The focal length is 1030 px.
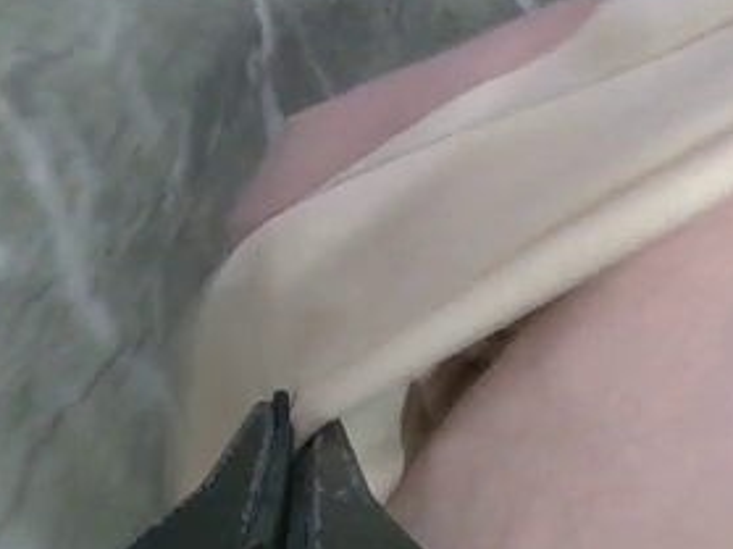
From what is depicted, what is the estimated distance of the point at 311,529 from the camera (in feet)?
0.315

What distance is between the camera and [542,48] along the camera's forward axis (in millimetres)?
164

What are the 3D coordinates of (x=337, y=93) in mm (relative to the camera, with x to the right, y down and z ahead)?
(-6, -35, 200)

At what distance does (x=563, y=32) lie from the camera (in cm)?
16.2

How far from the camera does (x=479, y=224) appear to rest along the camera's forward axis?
0.476 ft

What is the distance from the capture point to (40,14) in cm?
18.3

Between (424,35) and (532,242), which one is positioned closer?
(532,242)

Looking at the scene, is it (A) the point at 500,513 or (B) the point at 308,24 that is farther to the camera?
(B) the point at 308,24

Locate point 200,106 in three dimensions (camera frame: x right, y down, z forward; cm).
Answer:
(-3.1, -3.1, 19.2)

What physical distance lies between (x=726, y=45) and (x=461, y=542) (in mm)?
86

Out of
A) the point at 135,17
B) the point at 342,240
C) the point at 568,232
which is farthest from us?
the point at 135,17

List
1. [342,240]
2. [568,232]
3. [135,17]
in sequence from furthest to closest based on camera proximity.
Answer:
[135,17], [342,240], [568,232]

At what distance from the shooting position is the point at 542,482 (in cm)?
17.0

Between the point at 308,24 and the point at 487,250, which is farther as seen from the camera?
the point at 308,24

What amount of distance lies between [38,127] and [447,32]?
0.082 metres

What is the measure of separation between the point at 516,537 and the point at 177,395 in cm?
6.7

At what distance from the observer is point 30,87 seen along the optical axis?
0.600 ft

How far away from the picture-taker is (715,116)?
0.442ft

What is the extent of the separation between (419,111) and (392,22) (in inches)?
1.60

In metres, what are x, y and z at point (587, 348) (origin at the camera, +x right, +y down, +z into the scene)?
(0.036, 0.012, 0.169)

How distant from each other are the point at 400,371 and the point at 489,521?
0.043 meters

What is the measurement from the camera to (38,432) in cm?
18.3

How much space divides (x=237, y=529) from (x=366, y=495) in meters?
0.017
